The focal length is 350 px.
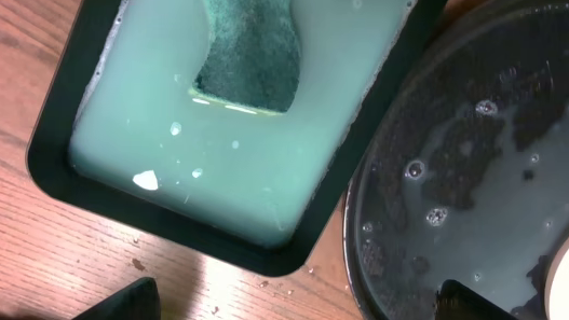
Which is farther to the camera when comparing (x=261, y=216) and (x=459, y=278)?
(x=459, y=278)

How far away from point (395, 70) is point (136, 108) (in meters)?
0.19

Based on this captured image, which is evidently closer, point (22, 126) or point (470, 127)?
point (22, 126)

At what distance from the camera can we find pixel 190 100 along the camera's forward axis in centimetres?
24.8

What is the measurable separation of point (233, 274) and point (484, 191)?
0.23m

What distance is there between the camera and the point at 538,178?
299 millimetres

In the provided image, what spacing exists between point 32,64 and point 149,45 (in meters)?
0.08

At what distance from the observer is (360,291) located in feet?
0.96

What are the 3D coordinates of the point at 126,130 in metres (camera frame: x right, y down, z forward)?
(-0.109, -0.020, 0.247)

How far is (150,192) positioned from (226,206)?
5.5cm

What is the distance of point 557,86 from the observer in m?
0.28

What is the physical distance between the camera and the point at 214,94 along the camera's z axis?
0.743 ft

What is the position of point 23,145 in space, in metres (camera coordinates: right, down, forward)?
(-0.179, -0.009, 0.246)

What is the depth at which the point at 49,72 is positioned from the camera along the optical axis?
237mm

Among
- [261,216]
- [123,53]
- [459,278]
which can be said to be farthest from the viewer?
[459,278]

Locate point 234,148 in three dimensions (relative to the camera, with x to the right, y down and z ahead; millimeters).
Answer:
(-36, -8, 259)

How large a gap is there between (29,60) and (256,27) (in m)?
0.15

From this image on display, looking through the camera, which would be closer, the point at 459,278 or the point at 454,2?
the point at 454,2

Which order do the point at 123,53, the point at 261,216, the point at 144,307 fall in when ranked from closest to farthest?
the point at 144,307 < the point at 123,53 < the point at 261,216

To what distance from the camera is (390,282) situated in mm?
304

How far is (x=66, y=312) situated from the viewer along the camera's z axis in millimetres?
279

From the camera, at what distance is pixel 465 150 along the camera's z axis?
0.932ft

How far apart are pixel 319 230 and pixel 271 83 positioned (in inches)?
4.47
